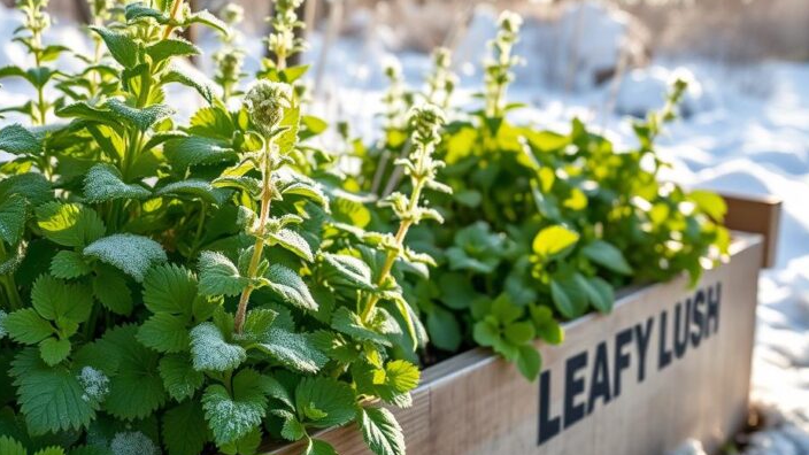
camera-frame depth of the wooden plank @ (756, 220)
Depth: 1.56 meters.
